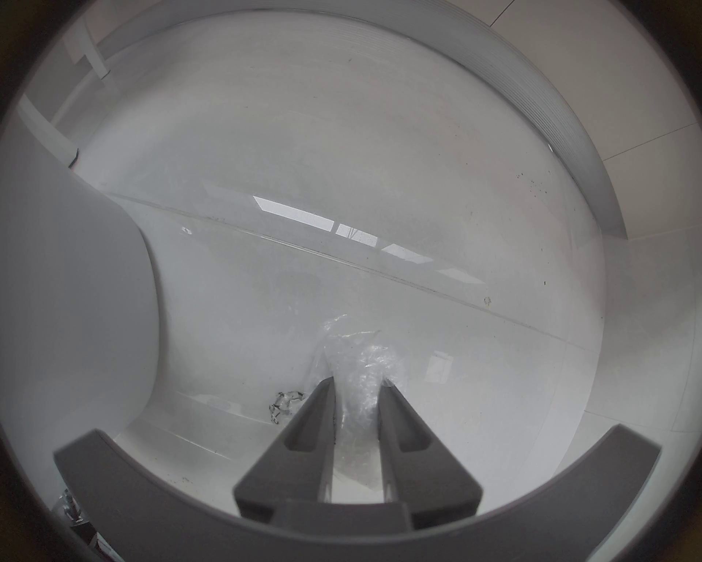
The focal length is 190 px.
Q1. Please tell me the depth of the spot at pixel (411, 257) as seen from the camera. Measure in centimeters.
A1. Somewhere near 14.0 cm.

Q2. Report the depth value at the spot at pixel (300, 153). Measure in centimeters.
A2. That's 12.7 cm.

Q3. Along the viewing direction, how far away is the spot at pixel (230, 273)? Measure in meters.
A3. 0.111 m or so.

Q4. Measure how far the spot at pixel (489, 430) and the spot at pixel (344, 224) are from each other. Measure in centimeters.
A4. Roughly 26.9 cm.

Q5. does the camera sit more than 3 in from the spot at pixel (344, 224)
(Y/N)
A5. Y

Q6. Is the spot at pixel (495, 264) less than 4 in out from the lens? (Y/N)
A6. N

